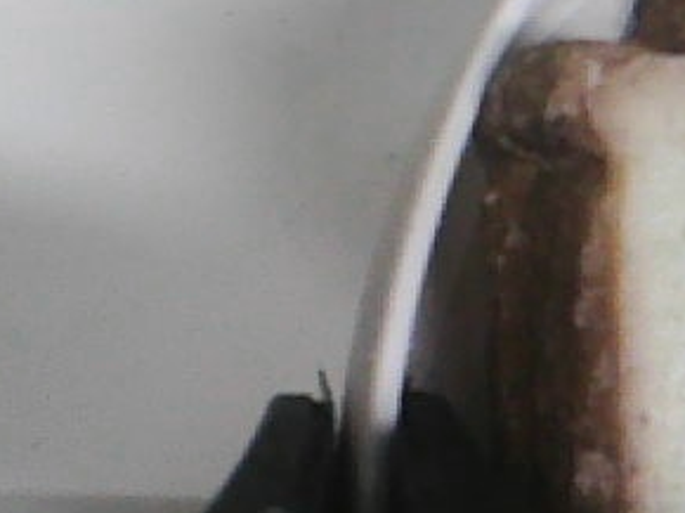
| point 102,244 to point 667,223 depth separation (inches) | 3 |
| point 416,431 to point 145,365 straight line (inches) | 4 |
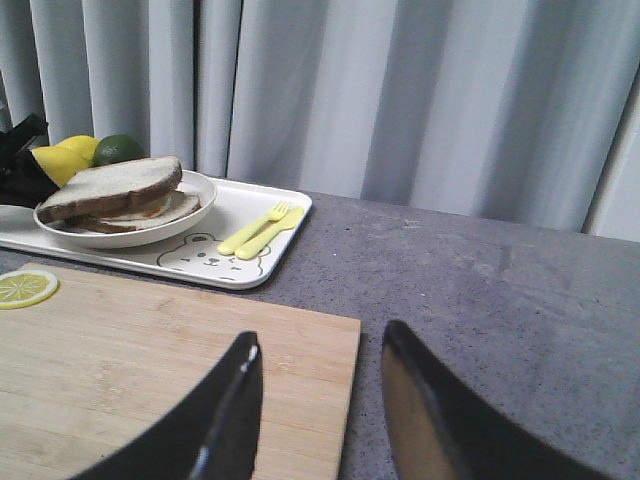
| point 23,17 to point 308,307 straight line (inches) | 27 |
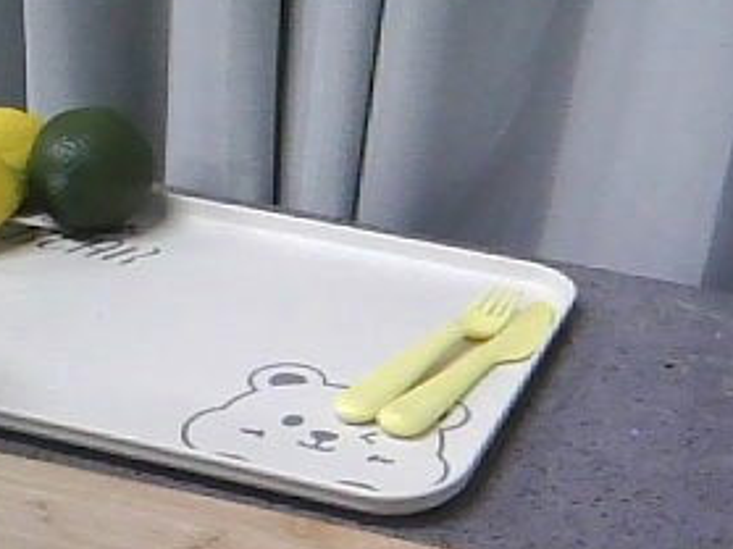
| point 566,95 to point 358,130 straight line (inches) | 5 |
